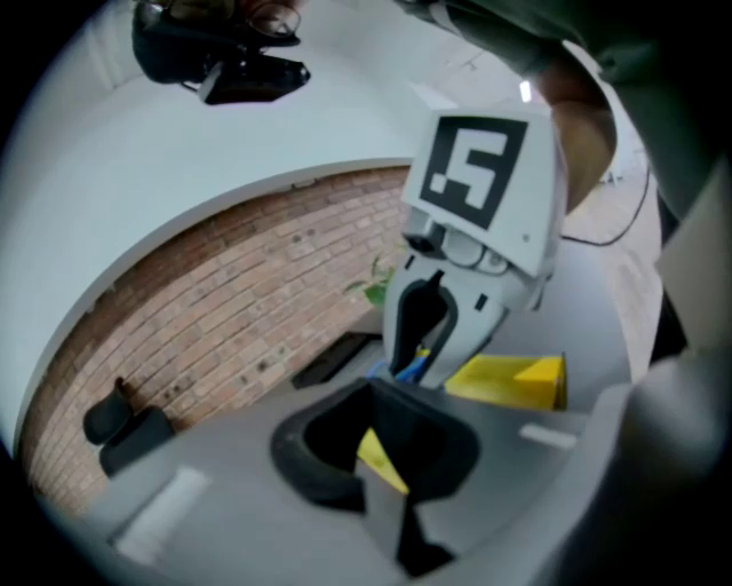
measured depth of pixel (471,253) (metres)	0.102
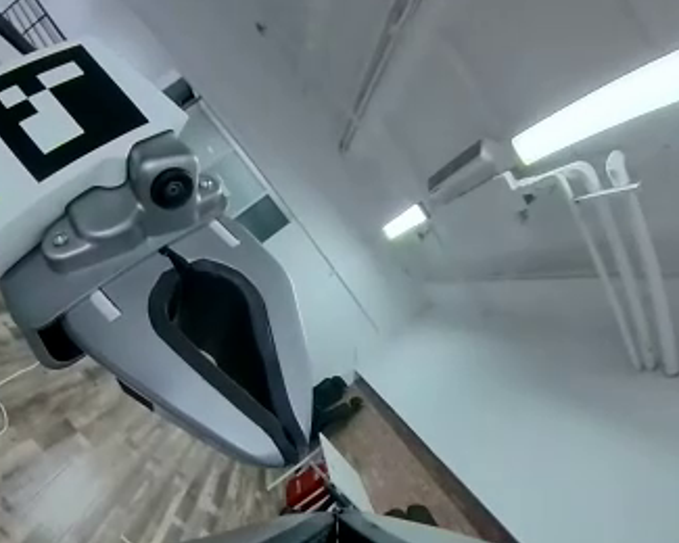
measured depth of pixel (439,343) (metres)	3.353
